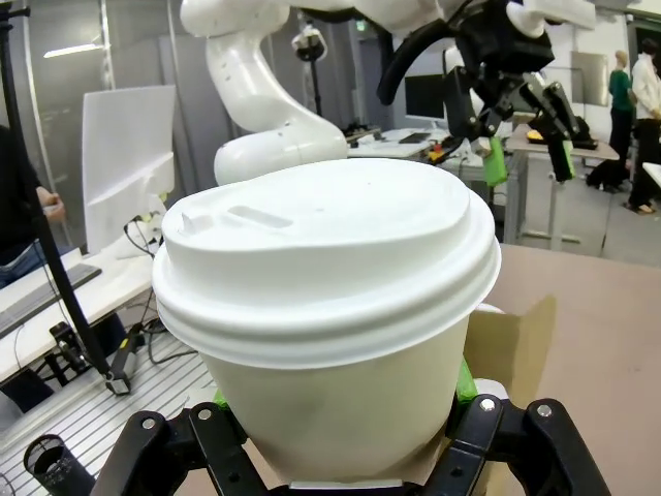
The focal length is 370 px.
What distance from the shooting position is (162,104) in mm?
1024

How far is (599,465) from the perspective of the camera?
25.2 centimetres

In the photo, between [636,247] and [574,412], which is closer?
[574,412]

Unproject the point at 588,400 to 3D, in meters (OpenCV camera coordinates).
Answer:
(0.286, 0.159, 0.327)

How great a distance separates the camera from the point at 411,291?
0.214 feet

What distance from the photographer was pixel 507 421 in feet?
0.296

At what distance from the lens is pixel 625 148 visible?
10.586 ft

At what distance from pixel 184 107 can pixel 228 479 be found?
3.625 meters

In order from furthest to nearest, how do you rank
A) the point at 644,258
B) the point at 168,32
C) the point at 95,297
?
the point at 168,32, the point at 644,258, the point at 95,297

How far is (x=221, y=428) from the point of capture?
93 mm

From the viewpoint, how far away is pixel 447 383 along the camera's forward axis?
0.090 m

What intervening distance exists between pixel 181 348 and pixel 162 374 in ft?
0.277

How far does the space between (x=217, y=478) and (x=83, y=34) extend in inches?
132.00

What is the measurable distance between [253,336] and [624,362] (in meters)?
0.499

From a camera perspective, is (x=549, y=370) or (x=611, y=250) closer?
(x=549, y=370)

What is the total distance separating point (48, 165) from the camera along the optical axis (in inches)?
86.26

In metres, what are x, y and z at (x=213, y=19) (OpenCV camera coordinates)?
(-0.208, -0.422, 0.552)

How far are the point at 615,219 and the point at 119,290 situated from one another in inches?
155.21

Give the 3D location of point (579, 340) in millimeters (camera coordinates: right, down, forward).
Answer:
(334, 112, 418)

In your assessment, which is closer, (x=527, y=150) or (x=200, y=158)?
(x=527, y=150)

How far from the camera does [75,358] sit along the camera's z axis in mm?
616

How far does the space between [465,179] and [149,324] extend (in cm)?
165.5

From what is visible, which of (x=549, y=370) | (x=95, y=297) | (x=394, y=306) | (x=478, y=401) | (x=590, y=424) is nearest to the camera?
(x=394, y=306)
